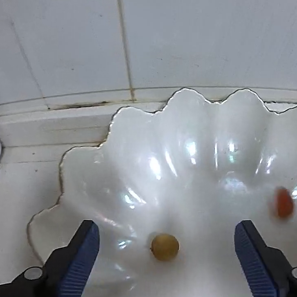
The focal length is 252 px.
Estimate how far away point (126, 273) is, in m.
0.183
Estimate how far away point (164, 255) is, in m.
0.191
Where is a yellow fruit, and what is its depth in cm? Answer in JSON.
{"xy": [165, 247], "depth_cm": 19.0}
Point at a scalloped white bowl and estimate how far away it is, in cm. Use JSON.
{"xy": [128, 143], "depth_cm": 21.6}
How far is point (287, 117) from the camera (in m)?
0.227
